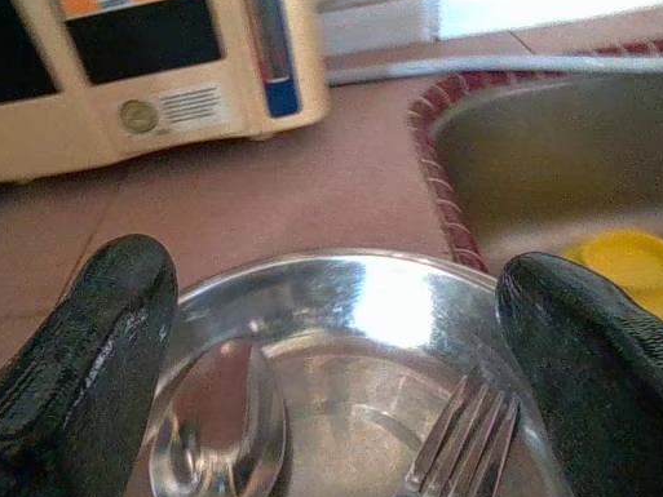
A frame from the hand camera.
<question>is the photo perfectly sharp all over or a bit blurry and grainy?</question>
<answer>a bit blurry and grainy</answer>
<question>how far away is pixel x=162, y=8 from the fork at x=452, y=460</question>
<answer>About 22.8 centimeters apart.</answer>
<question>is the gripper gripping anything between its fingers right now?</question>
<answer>no, the fingers are open</answer>
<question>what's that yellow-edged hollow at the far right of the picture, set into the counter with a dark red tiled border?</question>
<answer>a metal sink</answer>
